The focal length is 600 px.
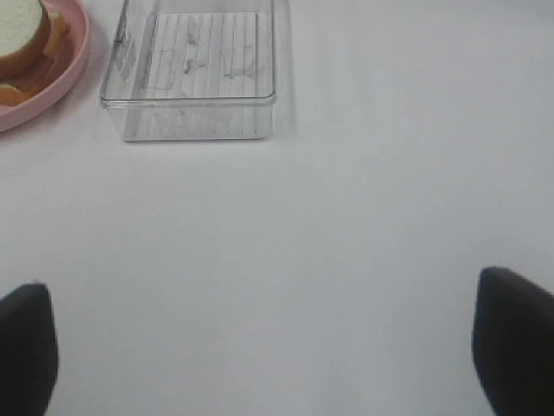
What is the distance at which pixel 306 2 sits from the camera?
57.5 cm

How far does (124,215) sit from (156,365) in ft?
0.38

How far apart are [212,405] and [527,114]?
0.33 m

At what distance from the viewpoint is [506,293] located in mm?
110

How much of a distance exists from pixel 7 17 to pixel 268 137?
0.788 ft

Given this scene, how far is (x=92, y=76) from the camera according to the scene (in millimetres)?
511

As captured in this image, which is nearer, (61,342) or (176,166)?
(61,342)

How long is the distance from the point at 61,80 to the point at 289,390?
11.68 inches

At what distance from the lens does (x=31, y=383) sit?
0.346 feet

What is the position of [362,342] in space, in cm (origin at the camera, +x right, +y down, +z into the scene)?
(5.1, 7.9, 36.7)

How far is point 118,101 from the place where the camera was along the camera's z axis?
1.418ft

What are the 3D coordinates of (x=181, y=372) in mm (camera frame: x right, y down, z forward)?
(-55, 95, 355)

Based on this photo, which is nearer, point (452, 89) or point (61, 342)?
point (61, 342)

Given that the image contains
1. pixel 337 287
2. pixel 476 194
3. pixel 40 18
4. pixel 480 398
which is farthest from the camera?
pixel 40 18

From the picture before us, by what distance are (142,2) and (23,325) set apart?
0.50 m

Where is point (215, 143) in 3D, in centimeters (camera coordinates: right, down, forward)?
(-4.8, -5.1, 46.5)

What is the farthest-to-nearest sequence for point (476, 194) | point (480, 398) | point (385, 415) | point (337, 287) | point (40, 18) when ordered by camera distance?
point (40, 18) > point (476, 194) > point (337, 287) > point (385, 415) > point (480, 398)

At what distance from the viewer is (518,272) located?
15.67 inches

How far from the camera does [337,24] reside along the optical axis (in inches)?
21.85

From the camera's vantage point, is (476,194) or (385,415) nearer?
(385,415)

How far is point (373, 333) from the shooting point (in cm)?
37.1

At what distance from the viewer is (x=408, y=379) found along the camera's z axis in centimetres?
35.4

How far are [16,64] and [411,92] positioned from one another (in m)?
0.32
